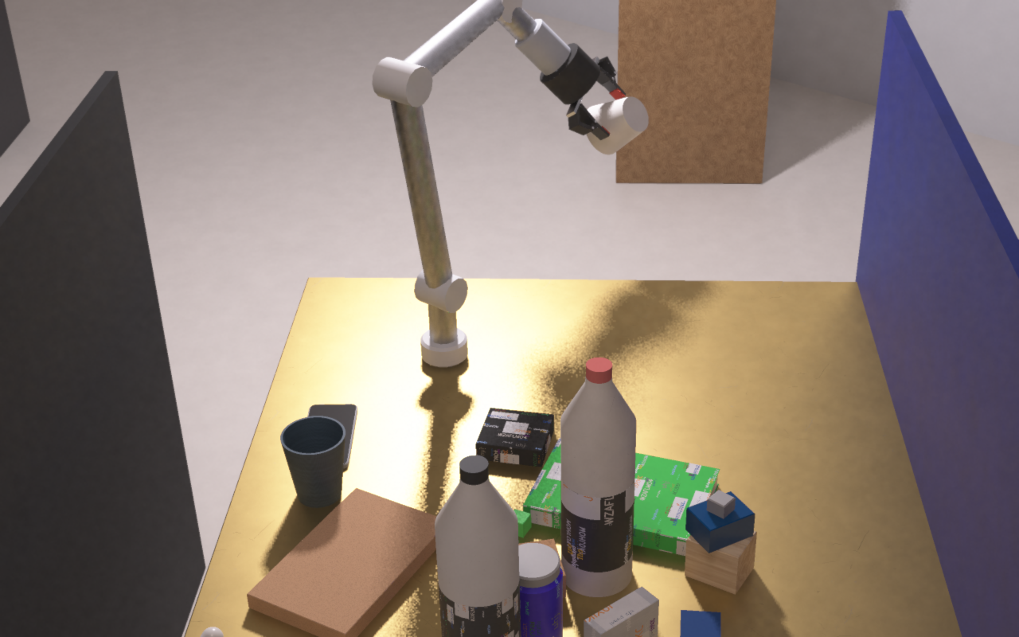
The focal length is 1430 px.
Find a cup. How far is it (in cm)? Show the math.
Position in the image: (618, 123)
Edges: (611, 102), (622, 146)
Size in the image = sqrt((622 - 611)^2 + (146 - 102)^2) = 45 px
Real size ≈ 7.5 cm
Distance from the camera = focal length * real size / size in the image = 1430 * 7.5 / 45 = 238.3 cm
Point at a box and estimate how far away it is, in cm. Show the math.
Position in the image: (515, 436)
Edges: (480, 432), (549, 441)
Size in the image = sqrt((549 - 480)^2 + (441 - 432)^2) = 70 px
Real size ≈ 9.8 cm
Distance from the camera = focal length * real size / size in the image = 1430 * 9.8 / 70 = 200.2 cm
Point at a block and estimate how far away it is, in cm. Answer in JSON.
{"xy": [720, 504], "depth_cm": 171.0}
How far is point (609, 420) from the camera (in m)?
1.62
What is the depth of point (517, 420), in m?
2.01
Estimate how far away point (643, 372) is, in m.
2.16
